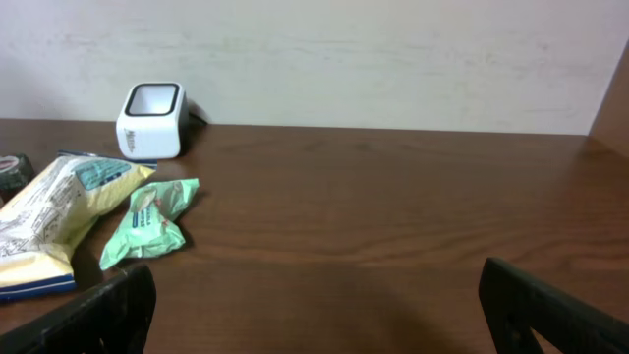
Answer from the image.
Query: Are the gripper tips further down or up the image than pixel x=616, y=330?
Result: up
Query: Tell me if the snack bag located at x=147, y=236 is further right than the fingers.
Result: no
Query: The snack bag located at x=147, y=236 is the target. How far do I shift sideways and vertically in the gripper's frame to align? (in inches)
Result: left 6.2; down 4.2
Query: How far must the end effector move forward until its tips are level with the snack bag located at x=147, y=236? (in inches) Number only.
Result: 7.0
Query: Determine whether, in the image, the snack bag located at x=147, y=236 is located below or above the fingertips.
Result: above
